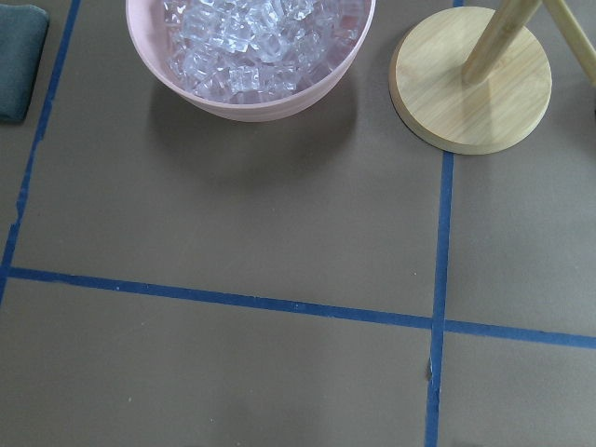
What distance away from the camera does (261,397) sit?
1.205 feet

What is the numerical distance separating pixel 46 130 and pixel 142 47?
16.1 centimetres

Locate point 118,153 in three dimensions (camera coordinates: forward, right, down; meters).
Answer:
(0.420, -0.176, -0.067)

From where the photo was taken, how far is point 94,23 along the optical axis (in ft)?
1.481

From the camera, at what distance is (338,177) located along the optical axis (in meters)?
0.403

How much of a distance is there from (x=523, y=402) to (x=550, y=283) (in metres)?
0.103

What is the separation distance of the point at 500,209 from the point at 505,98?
10.5 cm

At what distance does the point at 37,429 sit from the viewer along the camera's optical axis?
0.371 meters

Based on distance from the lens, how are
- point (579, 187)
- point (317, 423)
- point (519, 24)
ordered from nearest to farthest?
point (519, 24)
point (317, 423)
point (579, 187)

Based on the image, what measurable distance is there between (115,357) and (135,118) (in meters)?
0.226

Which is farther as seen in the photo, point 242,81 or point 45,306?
point 45,306

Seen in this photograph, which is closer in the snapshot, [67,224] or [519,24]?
[519,24]

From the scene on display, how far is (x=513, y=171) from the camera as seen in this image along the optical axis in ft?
1.299

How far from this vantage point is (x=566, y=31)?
267mm

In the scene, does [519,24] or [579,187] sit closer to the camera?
[519,24]

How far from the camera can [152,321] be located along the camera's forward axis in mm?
385

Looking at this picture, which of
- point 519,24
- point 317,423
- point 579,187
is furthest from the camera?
point 579,187

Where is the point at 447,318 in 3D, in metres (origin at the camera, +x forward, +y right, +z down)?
(0.372, 0.128, 0.084)

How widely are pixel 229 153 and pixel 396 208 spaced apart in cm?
16.6

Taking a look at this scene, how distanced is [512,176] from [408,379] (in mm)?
206

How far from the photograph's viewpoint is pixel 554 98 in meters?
0.409

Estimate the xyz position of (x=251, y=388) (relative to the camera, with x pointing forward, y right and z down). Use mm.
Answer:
(369, -40, 143)

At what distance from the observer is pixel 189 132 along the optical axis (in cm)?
42.0
